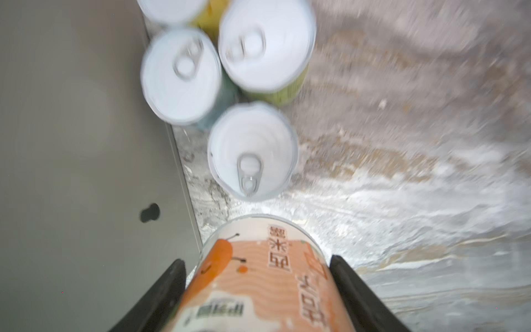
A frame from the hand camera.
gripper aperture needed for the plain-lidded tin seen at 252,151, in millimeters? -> ~75 millimeters
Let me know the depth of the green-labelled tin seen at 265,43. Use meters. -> ~0.145 meters
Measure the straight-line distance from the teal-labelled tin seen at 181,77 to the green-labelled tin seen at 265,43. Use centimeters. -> ~7.5 centimeters
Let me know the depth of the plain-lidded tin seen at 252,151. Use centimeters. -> ~15.1 centimeters
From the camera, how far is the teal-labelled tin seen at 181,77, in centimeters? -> ~15.9 centimeters
